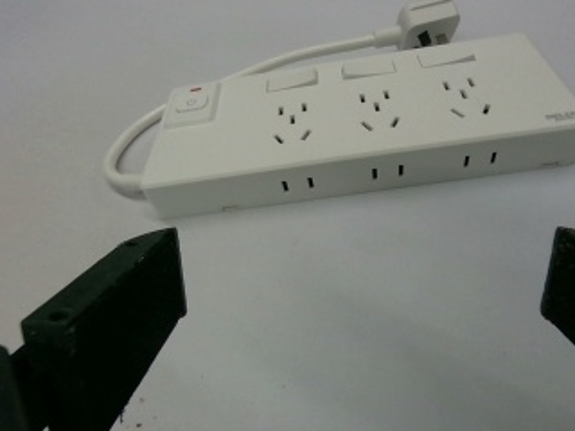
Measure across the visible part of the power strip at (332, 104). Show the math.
Real span ~ 25.3 cm
Endpoints: (123, 133), (556, 74)
Apparent span = sqrt((556 - 123)**2 + (133 - 74)**2) = 437 px
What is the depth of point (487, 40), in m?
0.22
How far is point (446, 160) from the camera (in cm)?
18.4
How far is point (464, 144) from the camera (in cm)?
17.8
